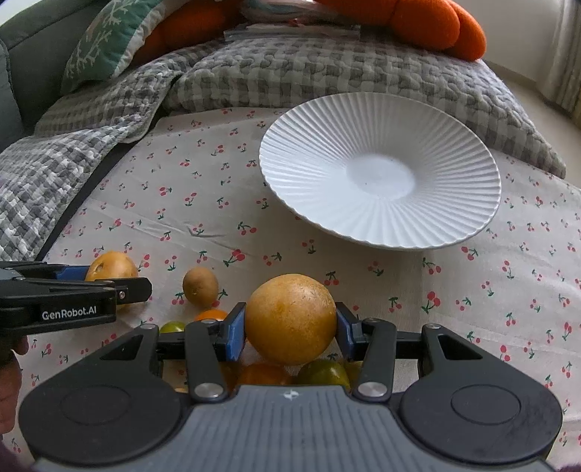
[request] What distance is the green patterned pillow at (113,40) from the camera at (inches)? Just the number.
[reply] 13.0
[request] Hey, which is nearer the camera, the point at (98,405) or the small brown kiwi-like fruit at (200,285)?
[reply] point at (98,405)
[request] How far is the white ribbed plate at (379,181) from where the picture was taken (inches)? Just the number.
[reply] 9.6
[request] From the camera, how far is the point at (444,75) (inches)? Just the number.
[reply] 10.9
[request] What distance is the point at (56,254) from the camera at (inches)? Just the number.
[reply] 9.5
